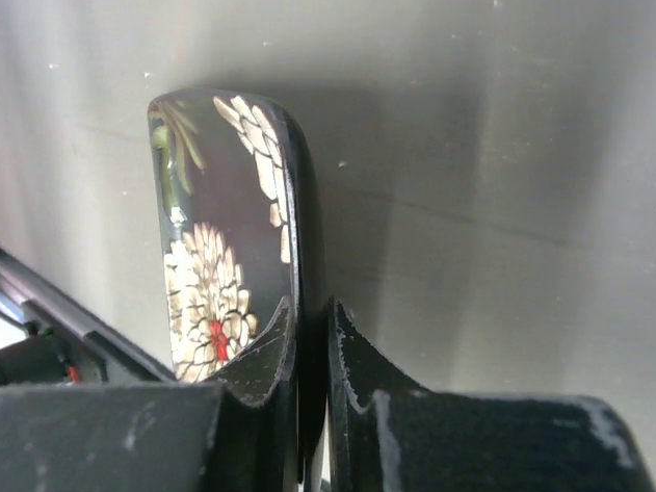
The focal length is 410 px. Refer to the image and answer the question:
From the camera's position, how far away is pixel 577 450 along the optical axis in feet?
0.102

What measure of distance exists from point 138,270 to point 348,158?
0.222 metres

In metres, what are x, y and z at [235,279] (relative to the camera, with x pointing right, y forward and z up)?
(-0.047, 0.209, -0.017)

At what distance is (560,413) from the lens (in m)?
0.033

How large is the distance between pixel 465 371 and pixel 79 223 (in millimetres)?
351

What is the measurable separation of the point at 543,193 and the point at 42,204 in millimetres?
454

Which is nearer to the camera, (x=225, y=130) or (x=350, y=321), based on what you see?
(x=350, y=321)

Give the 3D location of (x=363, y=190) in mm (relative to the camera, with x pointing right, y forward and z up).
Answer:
(15, 174, 23)

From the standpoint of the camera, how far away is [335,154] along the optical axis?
0.581ft

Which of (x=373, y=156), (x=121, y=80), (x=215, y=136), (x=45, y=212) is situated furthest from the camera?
(x=45, y=212)

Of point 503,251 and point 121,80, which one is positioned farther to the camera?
point 121,80

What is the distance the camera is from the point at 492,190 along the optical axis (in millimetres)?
142

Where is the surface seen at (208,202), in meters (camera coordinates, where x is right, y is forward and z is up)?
(-0.062, 0.213, 0.023)

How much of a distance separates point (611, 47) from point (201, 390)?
0.448ft

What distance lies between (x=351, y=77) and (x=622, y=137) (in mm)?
95

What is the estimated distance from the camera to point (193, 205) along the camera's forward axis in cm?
22.3

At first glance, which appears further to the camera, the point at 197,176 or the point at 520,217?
the point at 197,176

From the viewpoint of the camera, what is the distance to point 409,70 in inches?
5.82

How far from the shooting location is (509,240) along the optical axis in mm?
143

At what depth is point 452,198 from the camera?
15.1cm

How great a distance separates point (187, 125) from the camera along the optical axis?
206mm

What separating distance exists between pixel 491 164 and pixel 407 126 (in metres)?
0.035

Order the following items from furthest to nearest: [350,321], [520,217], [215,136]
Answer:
[215,136], [520,217], [350,321]
